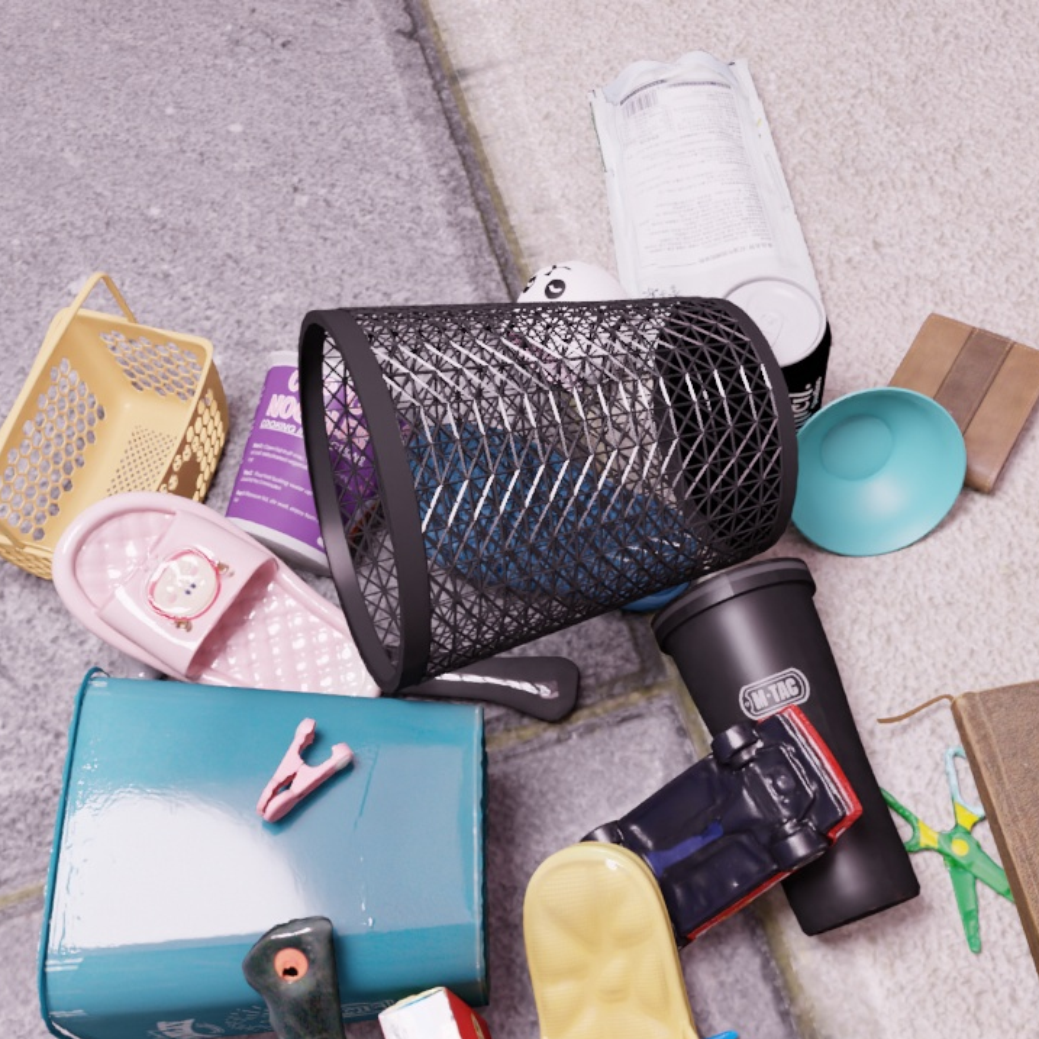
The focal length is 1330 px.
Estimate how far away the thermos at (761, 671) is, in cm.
80.2
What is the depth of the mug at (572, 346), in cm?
96.9
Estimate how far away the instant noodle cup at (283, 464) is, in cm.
91.9
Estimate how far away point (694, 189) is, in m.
0.996
